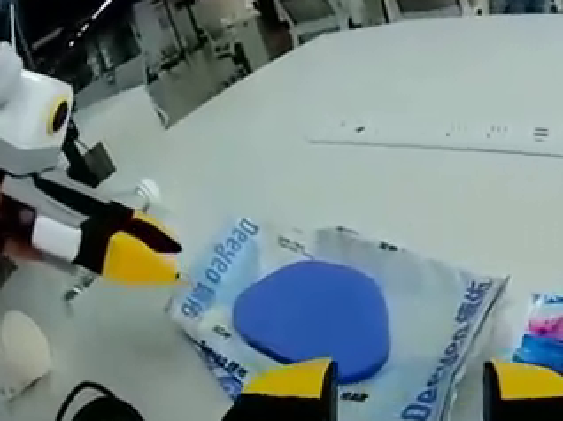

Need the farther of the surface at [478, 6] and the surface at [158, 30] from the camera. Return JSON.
{"value": "surface at [158, 30]"}
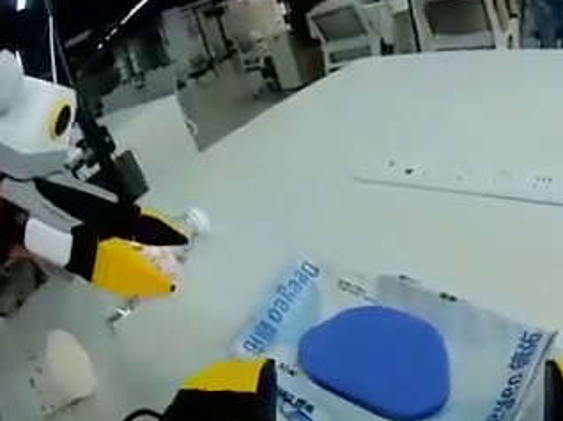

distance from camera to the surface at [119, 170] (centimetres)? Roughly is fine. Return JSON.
{"value_cm": 82}
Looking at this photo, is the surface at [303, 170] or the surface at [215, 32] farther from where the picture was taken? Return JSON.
{"value": "surface at [215, 32]"}
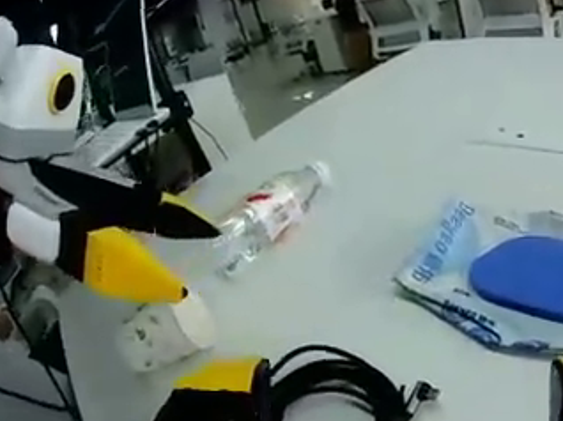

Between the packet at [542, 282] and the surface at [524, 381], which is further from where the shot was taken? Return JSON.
{"value": "packet at [542, 282]"}
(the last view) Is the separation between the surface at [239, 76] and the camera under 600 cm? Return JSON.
{"value": true}
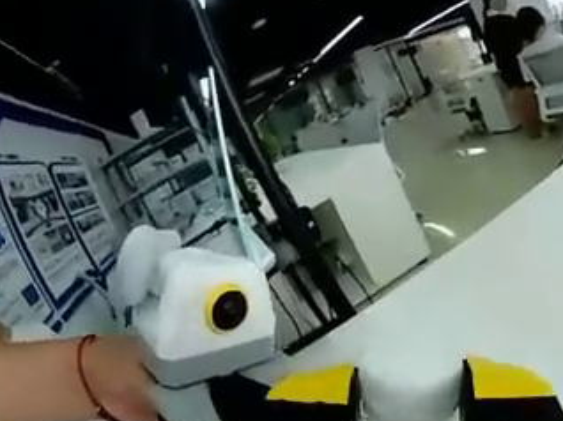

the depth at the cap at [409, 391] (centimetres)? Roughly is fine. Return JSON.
{"value_cm": 9}
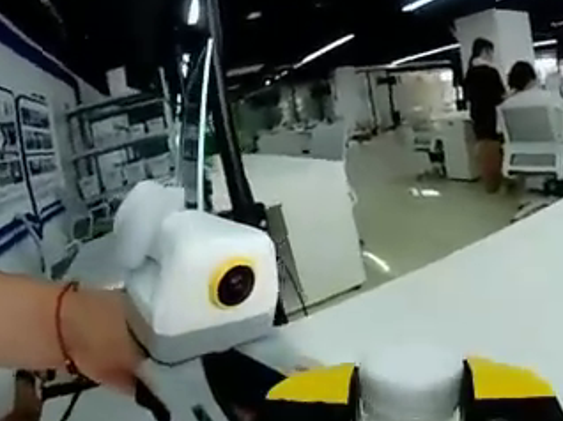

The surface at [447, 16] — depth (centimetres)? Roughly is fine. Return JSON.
{"value_cm": 481}
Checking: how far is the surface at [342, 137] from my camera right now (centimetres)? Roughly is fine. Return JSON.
{"value_cm": 268}
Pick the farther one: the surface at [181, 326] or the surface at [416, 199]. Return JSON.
{"value": "surface at [416, 199]"}
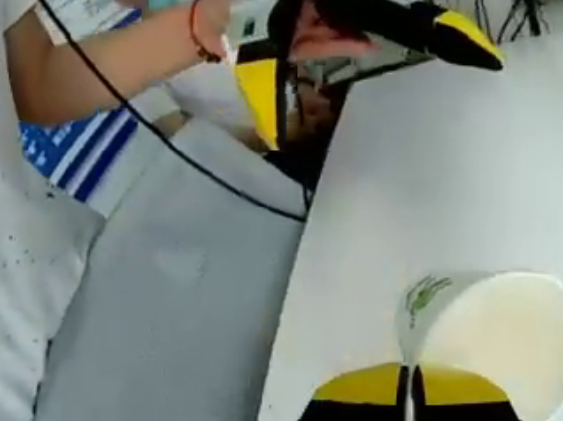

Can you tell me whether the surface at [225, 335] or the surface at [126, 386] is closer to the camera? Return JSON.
{"value": "surface at [126, 386]"}
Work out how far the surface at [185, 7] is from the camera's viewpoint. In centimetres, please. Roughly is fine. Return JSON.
{"value_cm": 29}
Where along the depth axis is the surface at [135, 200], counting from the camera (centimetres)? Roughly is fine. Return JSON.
{"value_cm": 35}
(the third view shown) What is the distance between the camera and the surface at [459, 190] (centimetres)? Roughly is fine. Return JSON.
{"value_cm": 36}
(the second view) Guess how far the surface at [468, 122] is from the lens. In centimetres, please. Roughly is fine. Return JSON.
{"value_cm": 46}
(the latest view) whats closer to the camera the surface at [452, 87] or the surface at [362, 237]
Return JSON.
{"value": "surface at [362, 237]"}
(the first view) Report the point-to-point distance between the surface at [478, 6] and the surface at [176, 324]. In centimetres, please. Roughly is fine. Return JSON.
{"value_cm": 225}
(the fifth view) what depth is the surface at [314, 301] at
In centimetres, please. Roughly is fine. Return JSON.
{"value_cm": 212}
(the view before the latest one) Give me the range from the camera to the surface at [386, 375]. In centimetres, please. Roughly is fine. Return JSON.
{"value_cm": 10}
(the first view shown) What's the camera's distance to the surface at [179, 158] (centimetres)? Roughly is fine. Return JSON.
{"value_cm": 59}
